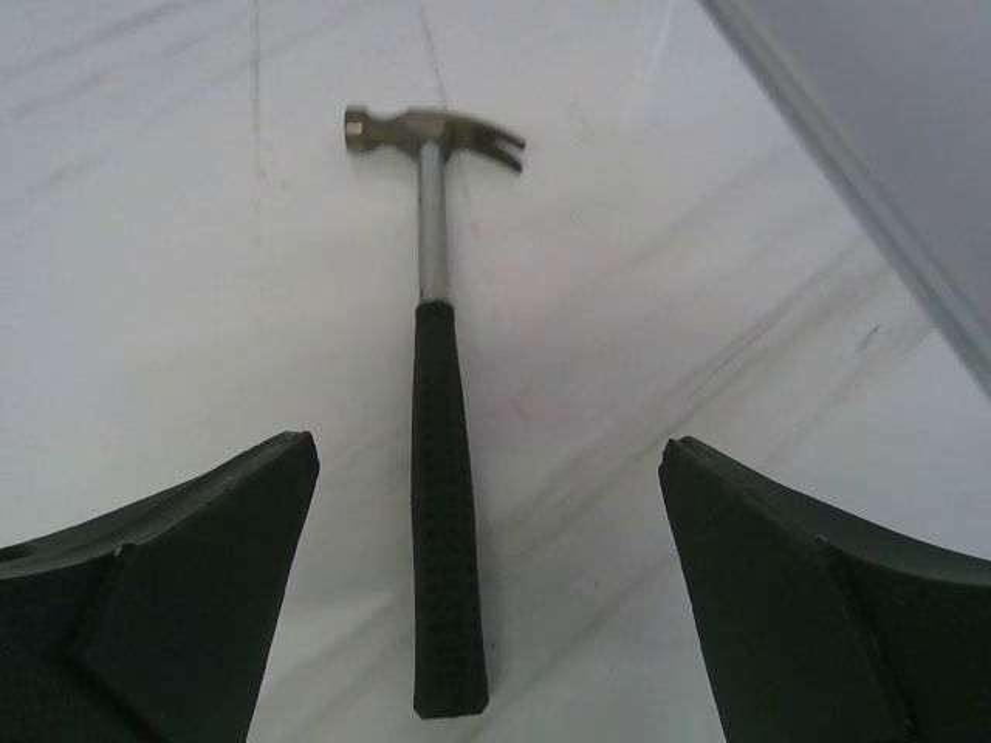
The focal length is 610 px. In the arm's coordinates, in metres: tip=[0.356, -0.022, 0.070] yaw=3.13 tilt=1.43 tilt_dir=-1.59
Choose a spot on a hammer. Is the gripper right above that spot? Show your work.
Hammer: pixel (452, 684)
Going straight down, the gripper lands at: (475, 515)
Error right in the image ≈ -0.004 m
Error up in the image ≈ -0.048 m
Image right, in the arm's axes = (cos(yaw), sin(yaw)) = (cos(3.13), sin(3.13)) = (-1.000, 0.012)
Image up, in the arm's axes = (-sin(yaw), cos(yaw)) = (-0.012, -1.000)
Move = error right · image right + error up · image up = -0.004 · (-1.000, 0.012) + (-0.048) · (-0.012, -1.000) = (0.005, 0.048) m
Goal = tip + move = (0.356, -0.022) + (0.005, 0.048) = (0.361, 0.026) m
Distance to move = √(0.005² + 0.048²) = 0.048 m
Lined up (within 0.02 m)? 0.048 ≥ 0.02, so no
